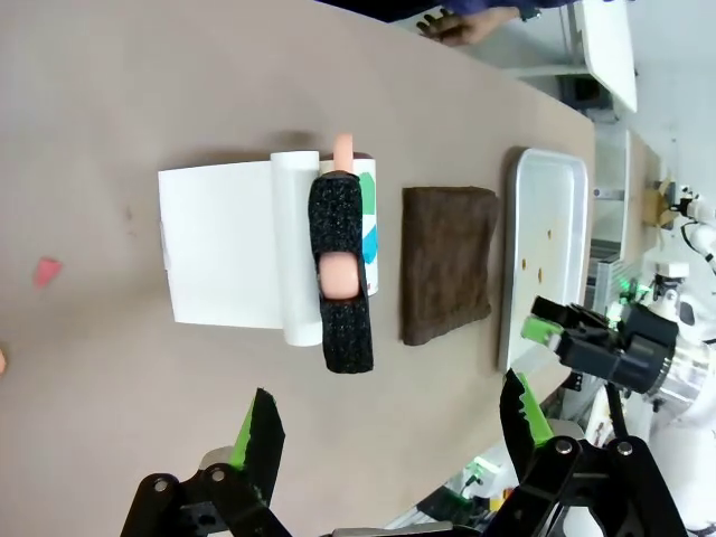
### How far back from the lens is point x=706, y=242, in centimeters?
141.9 cm.

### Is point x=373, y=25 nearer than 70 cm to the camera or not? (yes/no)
Yes.

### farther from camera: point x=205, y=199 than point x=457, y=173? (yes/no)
No.

